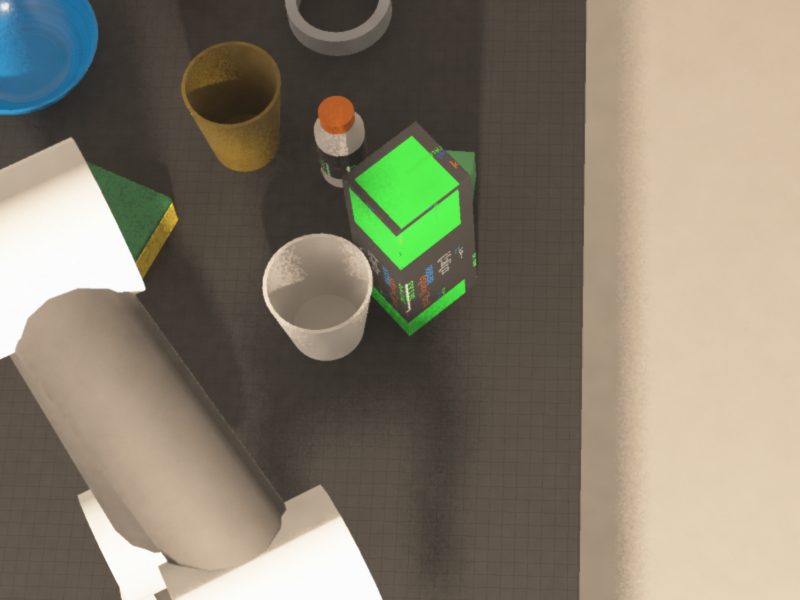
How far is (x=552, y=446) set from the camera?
64.46 inches

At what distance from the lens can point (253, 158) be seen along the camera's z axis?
5.700 ft

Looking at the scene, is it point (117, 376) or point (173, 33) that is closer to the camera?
point (117, 376)

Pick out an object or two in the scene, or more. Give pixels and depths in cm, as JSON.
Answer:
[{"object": "bottle", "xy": [339, 138], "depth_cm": 168.1}]

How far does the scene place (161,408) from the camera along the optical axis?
101.9 cm

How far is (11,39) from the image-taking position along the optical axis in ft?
6.004

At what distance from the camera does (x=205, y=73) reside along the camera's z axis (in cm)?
171.6

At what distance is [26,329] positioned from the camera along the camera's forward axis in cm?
101.7

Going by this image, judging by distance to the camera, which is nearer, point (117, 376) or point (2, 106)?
point (117, 376)

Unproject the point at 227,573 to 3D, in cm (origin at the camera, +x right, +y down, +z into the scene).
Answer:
(-8.8, 13.9, 101.9)

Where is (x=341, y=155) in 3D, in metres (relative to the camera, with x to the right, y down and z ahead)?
(-0.050, -0.122, 1.697)

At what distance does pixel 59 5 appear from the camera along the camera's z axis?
5.974 feet

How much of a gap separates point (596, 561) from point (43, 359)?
1.476 m

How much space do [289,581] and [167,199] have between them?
74.5cm

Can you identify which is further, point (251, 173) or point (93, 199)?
point (251, 173)

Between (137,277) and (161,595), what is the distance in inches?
21.60

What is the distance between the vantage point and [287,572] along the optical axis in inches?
40.06

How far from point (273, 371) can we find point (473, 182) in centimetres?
23.8
